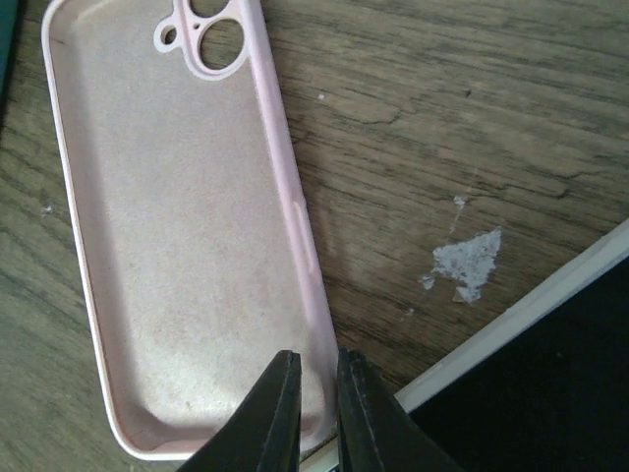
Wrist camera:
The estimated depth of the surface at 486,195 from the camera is 9.5 centimetres.
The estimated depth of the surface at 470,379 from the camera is 8.5 centimetres.
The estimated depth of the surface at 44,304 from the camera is 14.3 centimetres.
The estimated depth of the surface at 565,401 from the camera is 7.9 centimetres.
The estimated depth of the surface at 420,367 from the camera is 10.0 centimetres.
